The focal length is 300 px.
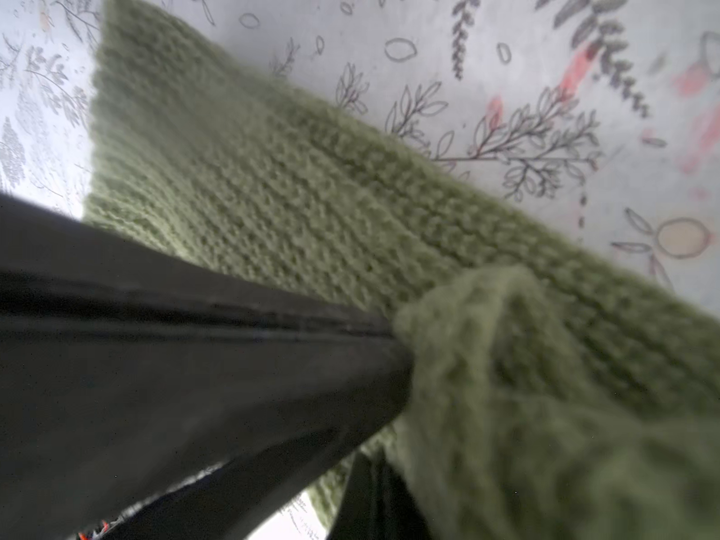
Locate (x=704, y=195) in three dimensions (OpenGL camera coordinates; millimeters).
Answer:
(72, 15, -58)

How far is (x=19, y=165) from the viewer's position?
284 millimetres

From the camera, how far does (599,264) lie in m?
0.07

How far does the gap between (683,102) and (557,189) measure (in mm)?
26

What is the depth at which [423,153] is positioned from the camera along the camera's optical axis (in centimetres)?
8.9

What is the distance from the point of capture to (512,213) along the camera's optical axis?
0.252 ft

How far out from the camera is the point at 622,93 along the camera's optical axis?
6.3 centimetres

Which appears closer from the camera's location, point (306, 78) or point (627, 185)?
point (627, 185)

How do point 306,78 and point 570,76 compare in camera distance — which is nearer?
point 570,76

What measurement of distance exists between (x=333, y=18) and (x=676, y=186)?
0.10 meters

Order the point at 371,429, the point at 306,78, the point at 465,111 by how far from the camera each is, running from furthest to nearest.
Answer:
the point at 306,78 > the point at 465,111 > the point at 371,429

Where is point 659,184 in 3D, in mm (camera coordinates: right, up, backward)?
(66, 17, -62)

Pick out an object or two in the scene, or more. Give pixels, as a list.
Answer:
- olive-green knitted scarf (278, 187)

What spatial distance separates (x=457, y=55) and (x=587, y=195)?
4.8cm

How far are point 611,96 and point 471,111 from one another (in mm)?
31

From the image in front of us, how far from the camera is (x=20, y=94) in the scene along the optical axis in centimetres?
25.4

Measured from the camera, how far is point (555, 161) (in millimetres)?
72

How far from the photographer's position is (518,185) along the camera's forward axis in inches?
3.02
